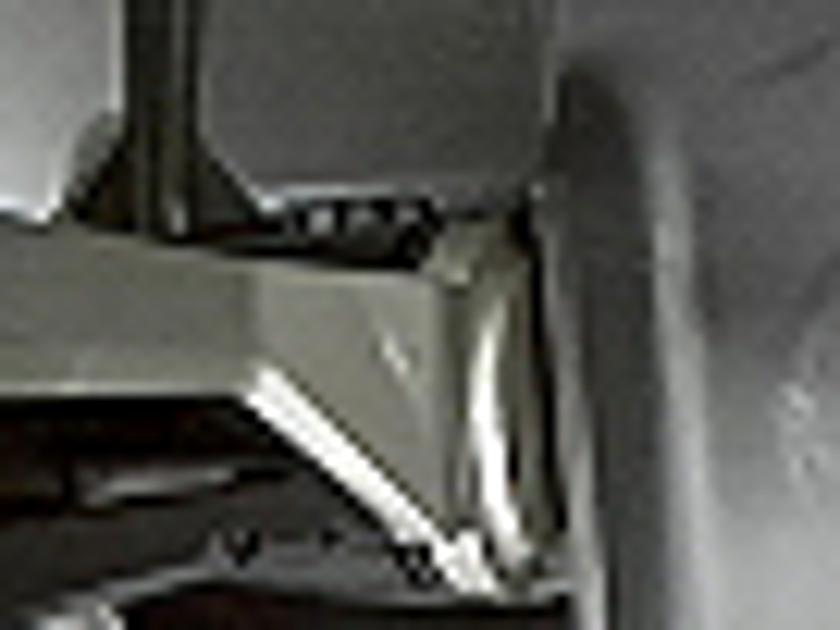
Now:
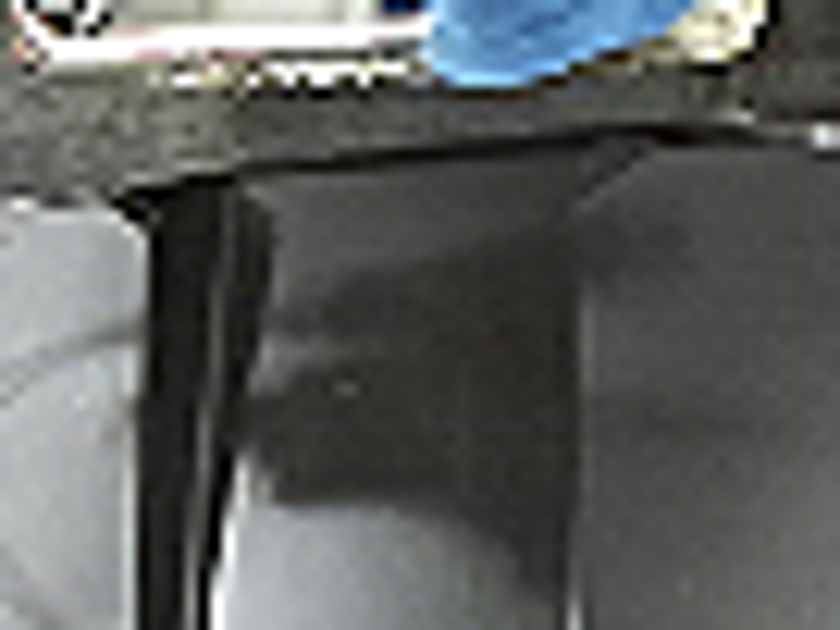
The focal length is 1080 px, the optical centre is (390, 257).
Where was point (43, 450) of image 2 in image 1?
out of view
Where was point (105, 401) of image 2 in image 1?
out of view
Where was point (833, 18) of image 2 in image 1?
out of view
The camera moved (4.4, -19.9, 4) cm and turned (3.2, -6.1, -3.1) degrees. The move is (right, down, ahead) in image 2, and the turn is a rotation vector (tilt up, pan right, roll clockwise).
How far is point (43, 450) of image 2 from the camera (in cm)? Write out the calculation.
Match in image 1: out of view, so can't triangulate
Estimated depth ≈ 47.9 cm
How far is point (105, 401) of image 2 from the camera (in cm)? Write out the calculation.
Match in image 1: out of view, so can't triangulate
Estimated depth ≈ 46.5 cm
